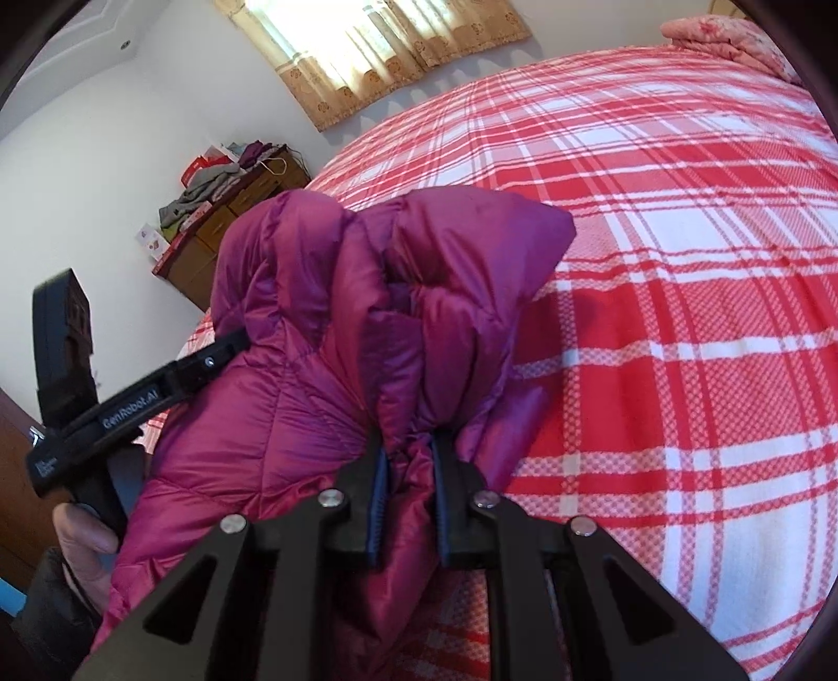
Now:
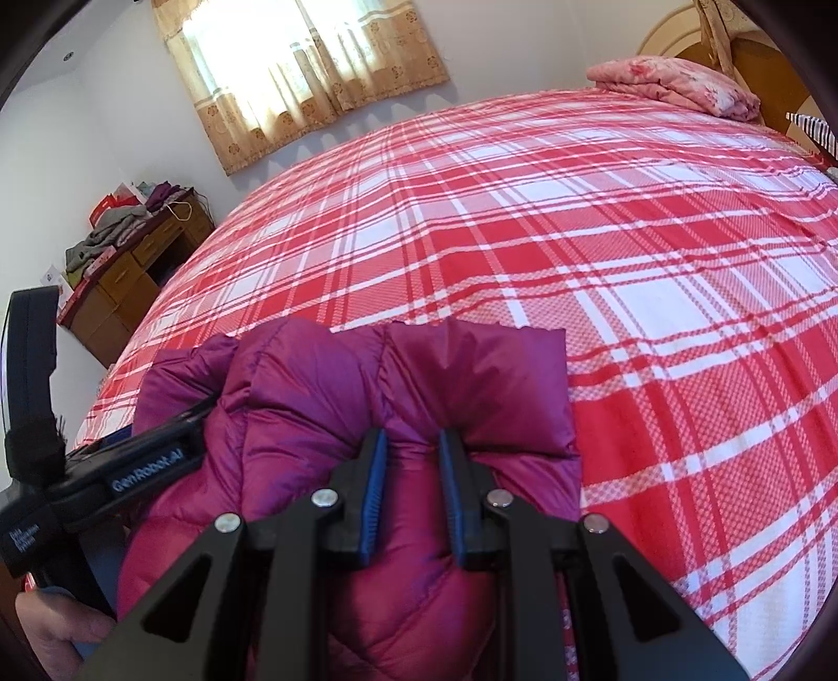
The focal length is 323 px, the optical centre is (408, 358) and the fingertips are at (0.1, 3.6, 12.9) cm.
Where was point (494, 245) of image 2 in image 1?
[546, 180]
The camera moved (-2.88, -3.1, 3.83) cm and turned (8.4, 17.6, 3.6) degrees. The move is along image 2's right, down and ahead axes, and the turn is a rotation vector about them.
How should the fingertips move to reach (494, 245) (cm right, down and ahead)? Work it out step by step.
Same point in image 1: (546, 180)
Lens distortion: too large to triangulate
Estimated depth ≈ 20.1 cm
Right of the camera ≈ 5.8 cm
Down from the camera ≈ -7.5 cm
Offset = (right, down, depth) − fingertips = (5.8, -7.5, 20.1) − (0.1, 3.6, 12.9) = (5.7, -11.1, 7.2) cm
Between the fingers? no
